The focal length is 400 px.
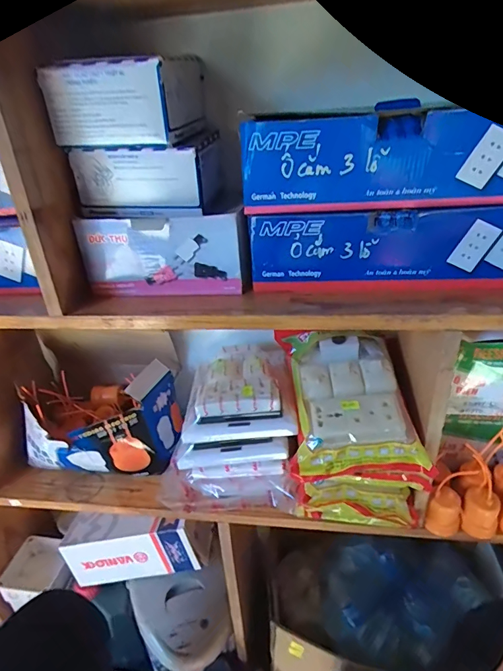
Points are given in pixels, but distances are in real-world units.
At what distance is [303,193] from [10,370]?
0.539 meters

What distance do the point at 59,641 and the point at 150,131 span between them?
0.548 metres

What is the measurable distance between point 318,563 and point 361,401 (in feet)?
1.417

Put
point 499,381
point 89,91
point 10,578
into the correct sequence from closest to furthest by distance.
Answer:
point 89,91 < point 499,381 < point 10,578

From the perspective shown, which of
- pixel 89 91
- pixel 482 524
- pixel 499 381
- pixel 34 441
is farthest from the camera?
pixel 34 441

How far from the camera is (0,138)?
33.7 centimetres

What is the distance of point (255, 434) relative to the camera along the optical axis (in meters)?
0.491

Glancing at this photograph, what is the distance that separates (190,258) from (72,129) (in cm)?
17.1

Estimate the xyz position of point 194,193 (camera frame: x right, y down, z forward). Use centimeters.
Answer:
(-6.0, -14.8, 42.2)

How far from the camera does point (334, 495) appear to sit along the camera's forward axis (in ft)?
1.603

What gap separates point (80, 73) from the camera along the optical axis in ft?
1.212

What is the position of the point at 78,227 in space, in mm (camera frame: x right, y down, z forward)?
(-186, -116, 433)

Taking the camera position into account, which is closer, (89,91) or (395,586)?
(89,91)

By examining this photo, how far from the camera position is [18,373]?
0.663m

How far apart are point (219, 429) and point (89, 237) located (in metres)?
0.265

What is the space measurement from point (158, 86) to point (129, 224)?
0.432ft

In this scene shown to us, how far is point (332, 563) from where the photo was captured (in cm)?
70.6

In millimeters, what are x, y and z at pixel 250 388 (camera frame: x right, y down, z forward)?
(-1, 65, 496)

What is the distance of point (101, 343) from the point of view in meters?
0.639

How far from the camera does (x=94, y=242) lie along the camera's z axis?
444mm

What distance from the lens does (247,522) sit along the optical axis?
0.540m

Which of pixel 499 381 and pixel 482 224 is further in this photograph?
pixel 499 381

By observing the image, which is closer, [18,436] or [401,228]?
[401,228]
